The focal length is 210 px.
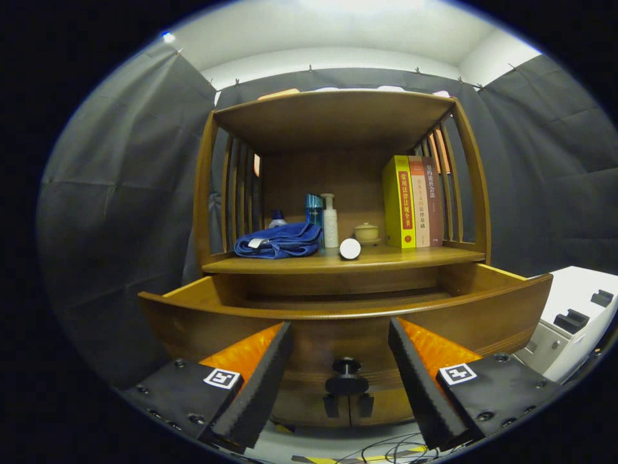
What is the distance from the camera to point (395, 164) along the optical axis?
0.492 meters

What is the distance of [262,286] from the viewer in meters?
0.543

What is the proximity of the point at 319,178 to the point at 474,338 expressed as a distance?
2.125 feet

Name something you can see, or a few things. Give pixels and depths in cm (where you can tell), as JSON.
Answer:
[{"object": "wooden cabinet", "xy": [341, 193], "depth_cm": 66.7}, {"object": "white pump bottle", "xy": [329, 223], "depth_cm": 62.2}, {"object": "drawer", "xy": [345, 316]}, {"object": "white box", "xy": [579, 316]}, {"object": "small lidded jar", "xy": [366, 232], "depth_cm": 59.2}, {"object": "crumpled blue cloth", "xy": [279, 241], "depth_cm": 46.7}]

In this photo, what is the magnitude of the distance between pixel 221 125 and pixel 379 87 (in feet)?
4.407

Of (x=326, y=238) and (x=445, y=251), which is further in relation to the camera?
(x=326, y=238)

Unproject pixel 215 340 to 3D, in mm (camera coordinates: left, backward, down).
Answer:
(98, -170, 121)

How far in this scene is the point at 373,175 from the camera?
25.50 inches

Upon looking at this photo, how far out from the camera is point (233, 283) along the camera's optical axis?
443 millimetres

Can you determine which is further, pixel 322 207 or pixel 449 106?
pixel 322 207

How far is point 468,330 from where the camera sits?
0.446ft

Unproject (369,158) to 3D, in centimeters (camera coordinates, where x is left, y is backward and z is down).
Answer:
(-19.3, -64.8, -28.7)

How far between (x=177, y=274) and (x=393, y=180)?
0.950 m

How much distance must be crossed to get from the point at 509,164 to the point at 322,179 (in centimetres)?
127.7

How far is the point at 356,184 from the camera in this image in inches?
25.89

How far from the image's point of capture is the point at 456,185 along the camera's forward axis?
0.416 m

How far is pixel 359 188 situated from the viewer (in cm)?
65.6

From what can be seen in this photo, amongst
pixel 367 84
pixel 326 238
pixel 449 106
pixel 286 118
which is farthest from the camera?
pixel 367 84
